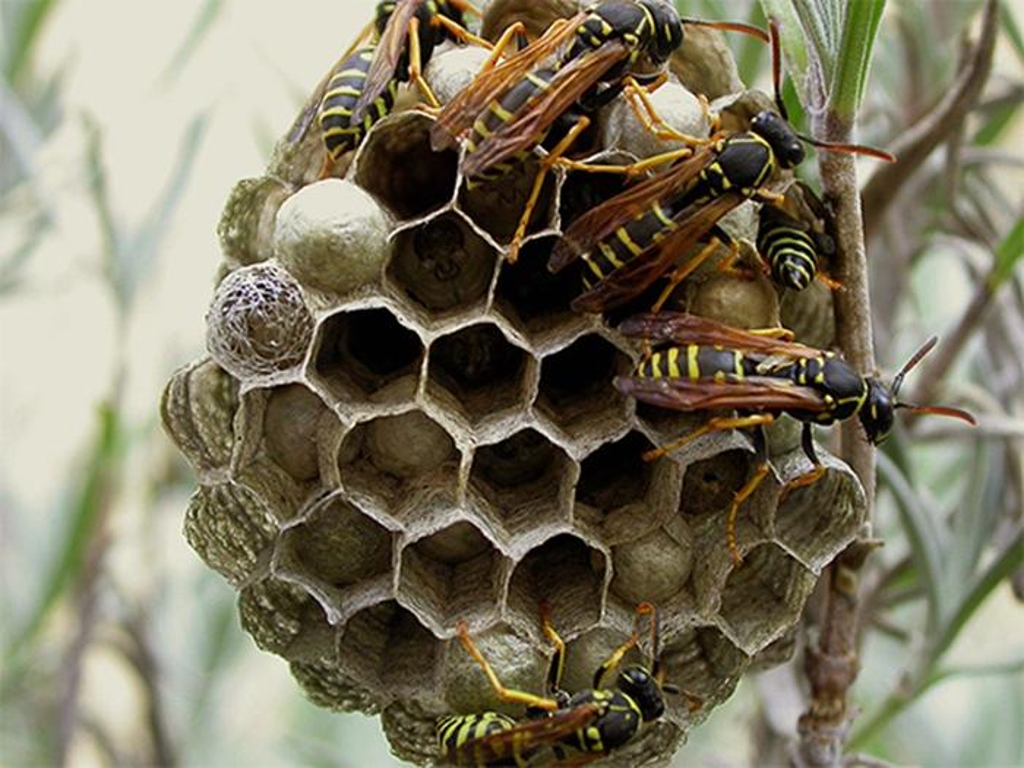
What length does the paper wasp at column 758, row 388 have? I need it in inches.
Answer: Roughly 0.7 inches.
Give me the depth of the hexagonal cell at column 398, row 462. I need it in inches.
Answer: 4.2 inches or so.
In this picture, how far from the camera is the sealed pupal cell at column 332, row 237? I need it in inches.
Answer: The depth is 3.9 inches.
